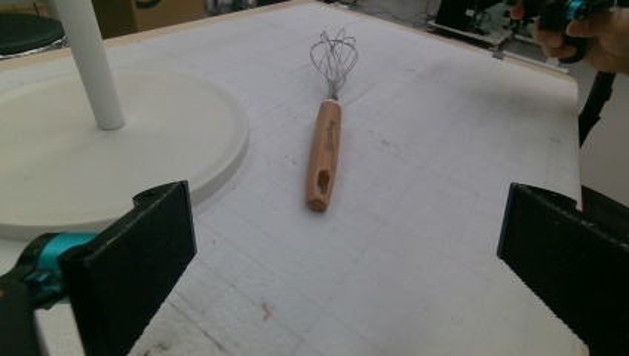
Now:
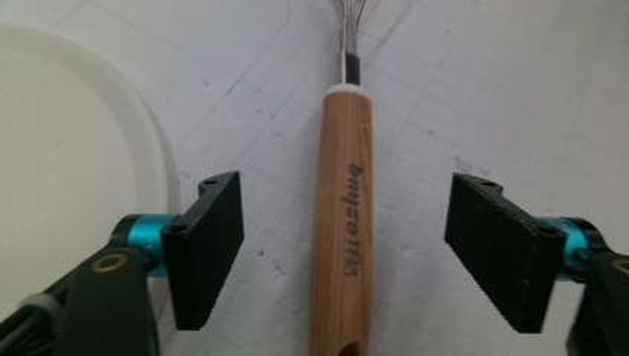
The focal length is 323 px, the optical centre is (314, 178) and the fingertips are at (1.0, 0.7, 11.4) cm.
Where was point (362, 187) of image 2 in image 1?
[335, 128]
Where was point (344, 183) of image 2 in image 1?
[327, 126]
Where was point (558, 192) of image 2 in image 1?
[432, 156]
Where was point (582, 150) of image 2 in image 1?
[446, 145]
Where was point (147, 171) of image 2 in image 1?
[239, 121]
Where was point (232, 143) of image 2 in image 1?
[275, 123]
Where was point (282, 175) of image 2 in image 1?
[298, 135]
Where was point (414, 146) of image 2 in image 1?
[362, 134]
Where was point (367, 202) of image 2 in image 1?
[336, 134]
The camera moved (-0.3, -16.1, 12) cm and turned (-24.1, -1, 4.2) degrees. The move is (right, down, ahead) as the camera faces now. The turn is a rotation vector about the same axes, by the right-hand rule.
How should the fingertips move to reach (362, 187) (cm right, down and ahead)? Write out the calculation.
Same point in image 1: (335, 128)
Lens distortion: small
Without the rotation = (335, 128) rotated by (24.1, 1, -4.2) degrees = (335, -33)
Parallax in y = -33 - 187 = -220 px
Pixels from centre = -33 - 178 = -211 px
Depth = (focal length * move down - pixels from centre * move ahead) / parallax = (323 * (-16.1) - (-211) * 12) / (-220) = (-5200.3 - (-2532)) / (-220) = -2668.3 / (-220) = 12.1 cm
Right of the camera = (x - centre x) * depth / focal length = (362 - 314) * 12.1 / 323 = 1.8 cm
Down from the camera = (y - centre y) * depth / focal length = (187 - 178) * 12.1 / 323 = 0.3 cm
From the fingertips = (right, down, depth) - fingertips = (1.8, 0.3, 12.1) - (1.0, 0.7, 11.4) = (0.8, -0.4, 0.7) cm
Is that point where the fingertips would close? maybe
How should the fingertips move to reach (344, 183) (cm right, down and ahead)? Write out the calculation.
Same point in image 1: (327, 126)
Lens distortion: small
Without the rotation = (327, 126) rotated by (24.1, 1, -4.2) degrees = (325, -35)
Parallax in y = -35 - 183 = -218 px
Pixels from centre = -35 - 178 = -213 px
Depth = (focal length * move down - pixels from centre * move ahead) / parallax = (323 * (-16.1) - (-213) * 12) / (-218) = (-5200.3 - (-2556)) / (-218) = -2644.3 / (-218) = 12.1 cm
Right of the camera = (x - centre x) * depth / focal length = (344 - 314) * 12.1 / 323 = 1.1 cm
Down from the camera = (y - centre y) * depth / focal length = (183 - 178) * 12.1 / 323 = 0.2 cm
From the fingertips = (right, down, depth) - fingertips = (1.1, 0.2, 12.1) - (1.0, 0.7, 11.4) = (0.1, -0.5, 0.7) cm
Is that point where the fingertips would close? maybe
